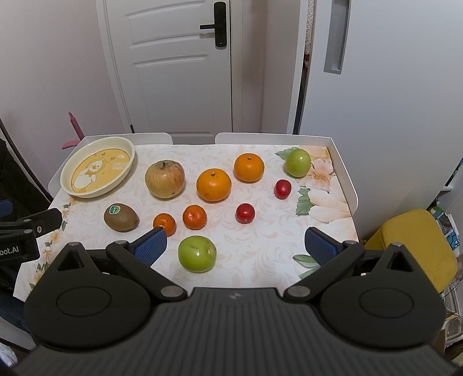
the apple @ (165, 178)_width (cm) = 7.3
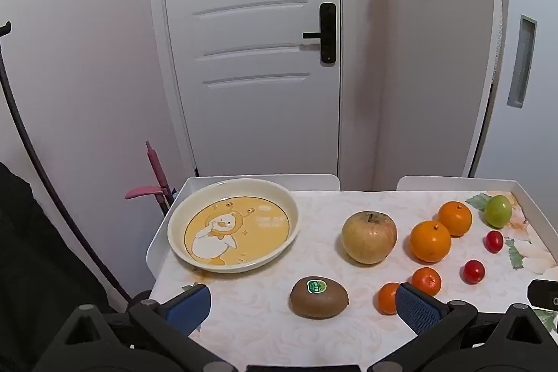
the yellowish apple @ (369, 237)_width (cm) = 7.1
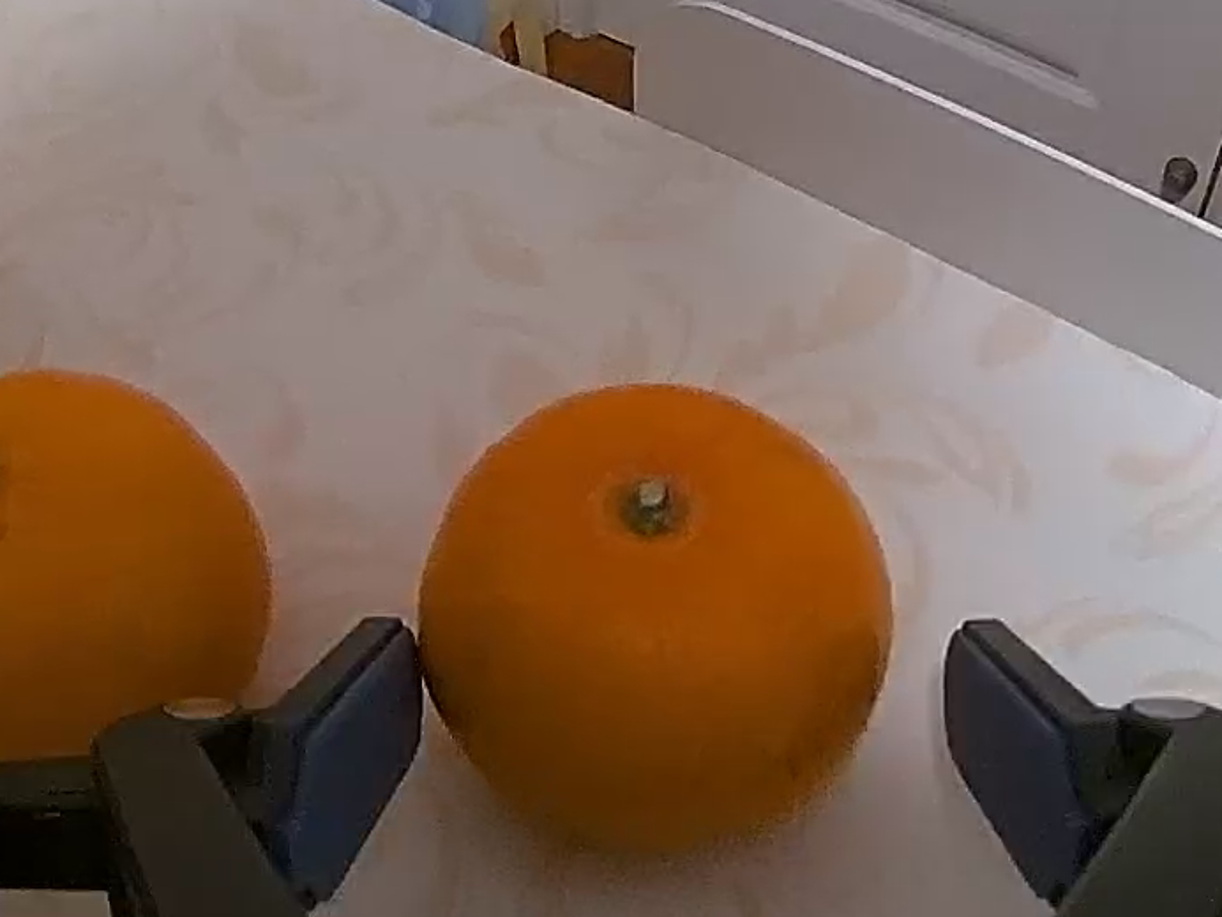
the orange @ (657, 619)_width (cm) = 5.4
